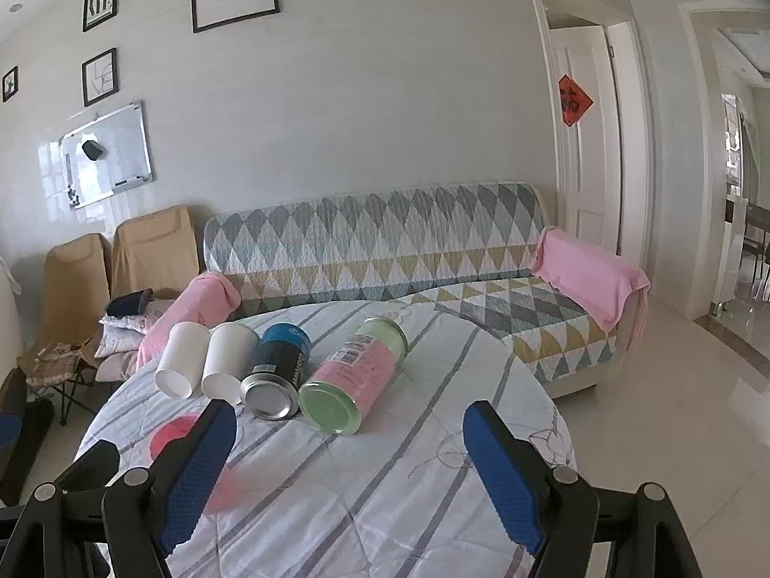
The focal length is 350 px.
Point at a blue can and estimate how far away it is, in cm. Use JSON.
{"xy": [283, 351], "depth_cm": 37.3}
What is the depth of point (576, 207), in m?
2.187
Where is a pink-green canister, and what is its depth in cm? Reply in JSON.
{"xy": [343, 390], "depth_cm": 29.9}
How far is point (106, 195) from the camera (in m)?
1.419
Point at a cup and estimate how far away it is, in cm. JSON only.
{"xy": [178, 375], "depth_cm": 38.1}
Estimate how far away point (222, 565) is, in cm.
19.7
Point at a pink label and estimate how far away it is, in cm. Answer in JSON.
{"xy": [361, 367], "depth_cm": 32.7}
